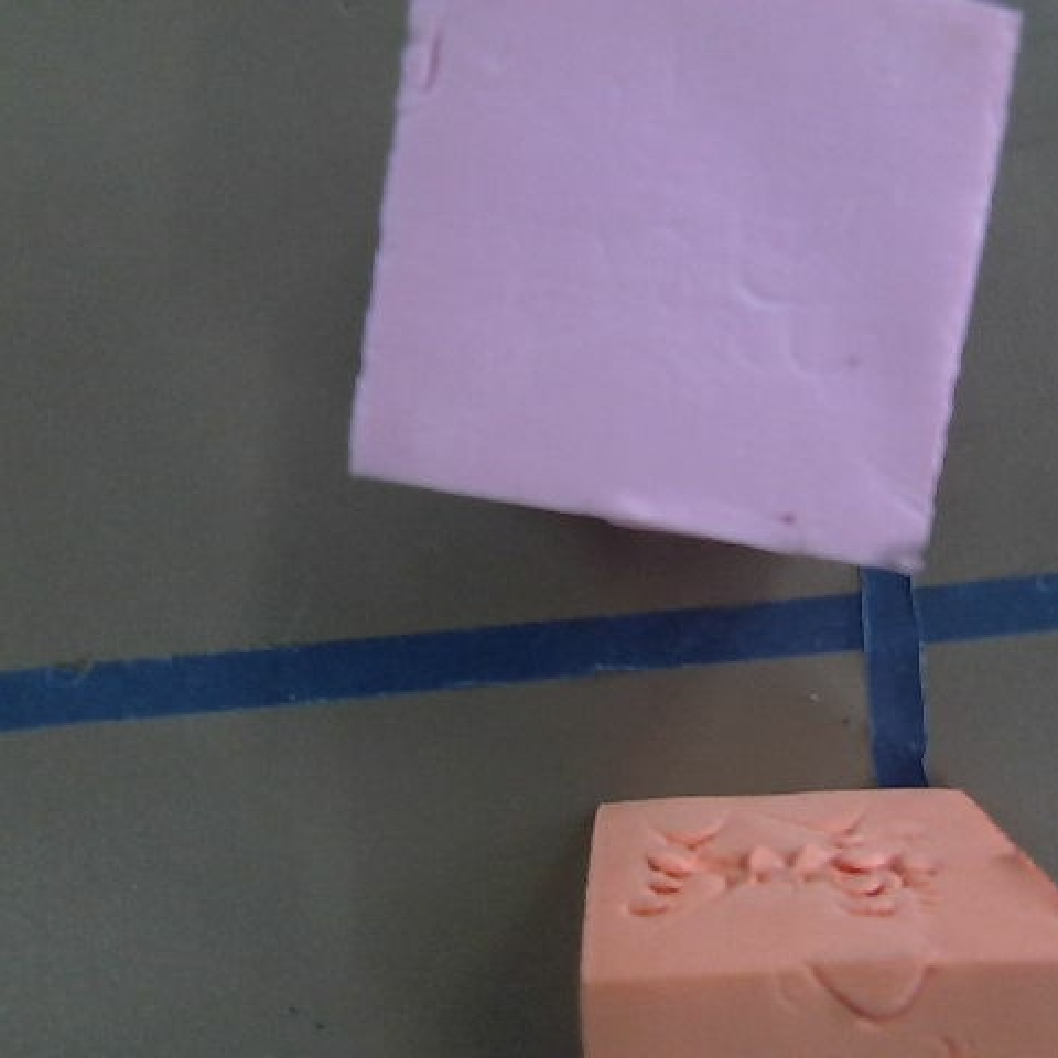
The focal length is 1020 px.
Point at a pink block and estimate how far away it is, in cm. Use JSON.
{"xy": [677, 265], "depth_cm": 10.6}
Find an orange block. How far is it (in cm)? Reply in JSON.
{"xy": [843, 937], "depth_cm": 12.0}
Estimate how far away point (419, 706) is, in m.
0.169
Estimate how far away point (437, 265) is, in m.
0.105
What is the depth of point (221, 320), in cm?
16.2
